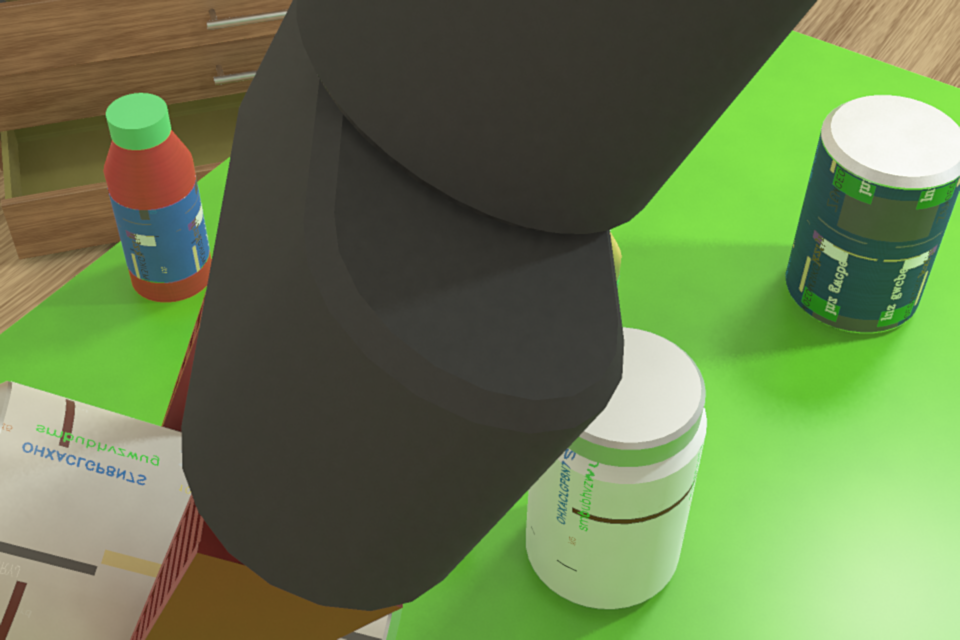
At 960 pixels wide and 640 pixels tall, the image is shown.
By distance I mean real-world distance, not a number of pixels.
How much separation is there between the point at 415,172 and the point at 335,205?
0.050 feet

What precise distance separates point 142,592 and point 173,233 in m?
0.411

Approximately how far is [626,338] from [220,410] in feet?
1.152

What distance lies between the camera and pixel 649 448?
19.79 inches

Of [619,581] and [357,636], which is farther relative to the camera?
[619,581]

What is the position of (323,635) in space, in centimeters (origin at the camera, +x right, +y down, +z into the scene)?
(-3.0, 6.0, 24.8)

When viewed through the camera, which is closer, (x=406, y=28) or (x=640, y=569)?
(x=406, y=28)

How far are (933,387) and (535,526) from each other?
9.69 inches

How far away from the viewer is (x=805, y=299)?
2.320 ft

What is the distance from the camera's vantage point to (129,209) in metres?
0.671

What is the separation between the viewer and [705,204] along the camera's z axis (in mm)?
781

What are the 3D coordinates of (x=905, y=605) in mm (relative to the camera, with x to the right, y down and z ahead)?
(193, 129, 588)

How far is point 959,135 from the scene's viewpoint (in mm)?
651

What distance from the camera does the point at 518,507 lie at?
2.046 feet

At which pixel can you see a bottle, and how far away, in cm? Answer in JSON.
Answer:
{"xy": [155, 201], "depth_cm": 66.7}

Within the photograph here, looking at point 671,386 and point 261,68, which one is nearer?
point 261,68

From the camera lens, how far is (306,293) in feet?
0.601

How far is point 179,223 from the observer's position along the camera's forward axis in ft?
2.243
